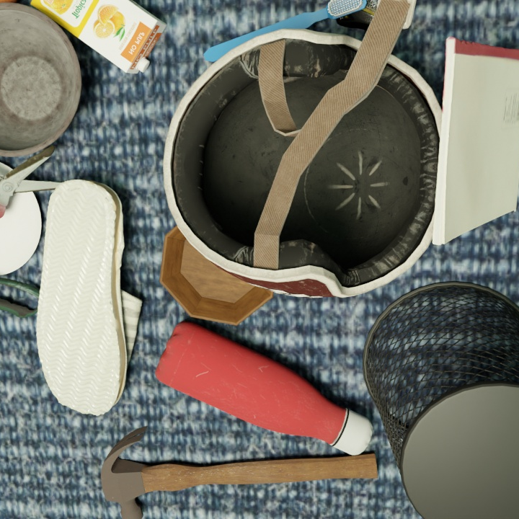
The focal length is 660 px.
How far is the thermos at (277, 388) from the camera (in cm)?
71.5
